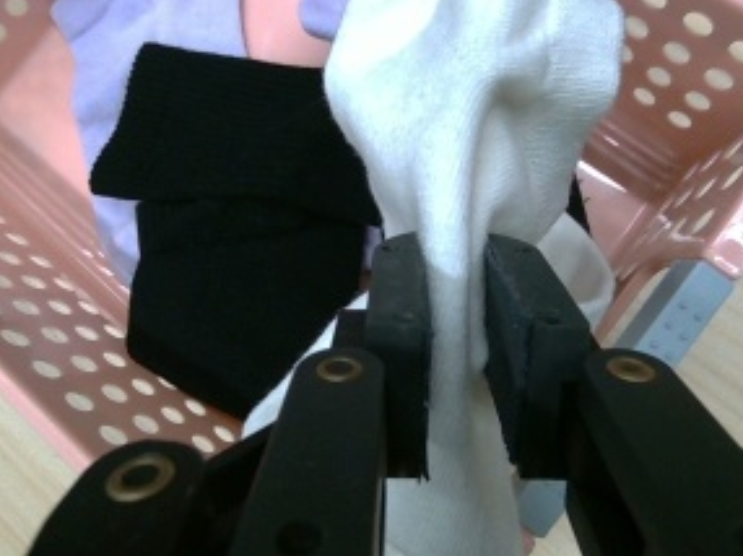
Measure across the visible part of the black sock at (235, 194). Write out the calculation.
Physical size ~ 13.6 cm
Edge pixels: (174, 386), (277, 64)
Size in the image = sqrt((277 - 174)**2 + (386 - 64)**2) = 338 px
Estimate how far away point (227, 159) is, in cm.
21.8
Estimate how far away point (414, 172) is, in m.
0.097
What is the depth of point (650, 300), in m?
0.147
